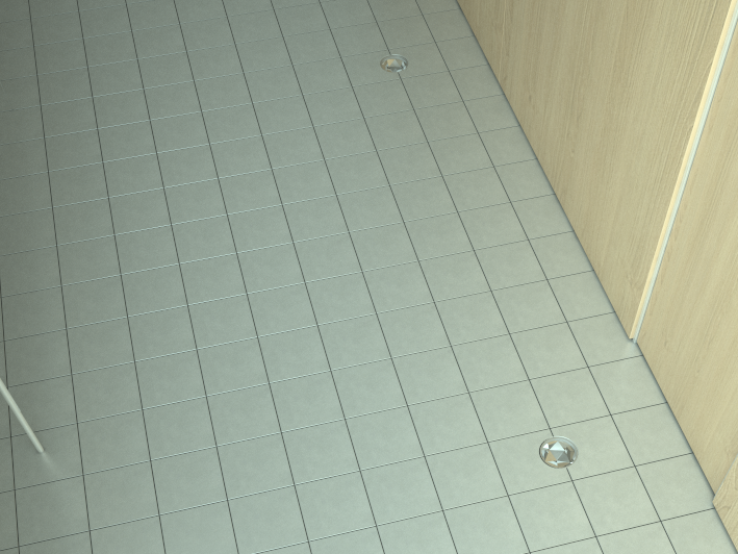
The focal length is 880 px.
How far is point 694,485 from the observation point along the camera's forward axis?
160 inches

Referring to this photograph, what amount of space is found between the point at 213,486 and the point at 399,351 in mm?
1221

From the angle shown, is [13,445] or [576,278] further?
[576,278]

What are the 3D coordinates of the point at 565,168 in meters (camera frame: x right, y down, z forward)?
(1.10, -0.58, 5.36)

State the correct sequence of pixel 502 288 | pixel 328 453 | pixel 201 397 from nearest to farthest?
pixel 328 453 → pixel 201 397 → pixel 502 288

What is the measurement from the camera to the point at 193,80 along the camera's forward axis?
648cm

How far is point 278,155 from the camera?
5921 millimetres

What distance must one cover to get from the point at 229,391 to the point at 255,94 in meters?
2.41

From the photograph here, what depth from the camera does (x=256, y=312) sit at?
4991mm

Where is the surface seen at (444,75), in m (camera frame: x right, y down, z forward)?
(0.50, -1.23, 6.45)

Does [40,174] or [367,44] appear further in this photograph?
[367,44]

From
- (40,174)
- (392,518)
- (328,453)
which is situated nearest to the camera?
(392,518)

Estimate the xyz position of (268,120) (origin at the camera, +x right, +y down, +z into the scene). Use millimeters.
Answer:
(-618, -910, 6169)

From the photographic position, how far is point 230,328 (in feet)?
16.1

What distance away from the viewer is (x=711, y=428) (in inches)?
158

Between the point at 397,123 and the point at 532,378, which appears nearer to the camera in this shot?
the point at 532,378

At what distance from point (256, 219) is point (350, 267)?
67cm

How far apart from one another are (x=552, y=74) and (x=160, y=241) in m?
2.35

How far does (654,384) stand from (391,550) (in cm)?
165

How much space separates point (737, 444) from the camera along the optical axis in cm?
379

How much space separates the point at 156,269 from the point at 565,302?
89.1 inches

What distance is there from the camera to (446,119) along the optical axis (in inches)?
241

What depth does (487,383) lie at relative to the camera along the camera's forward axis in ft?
15.0
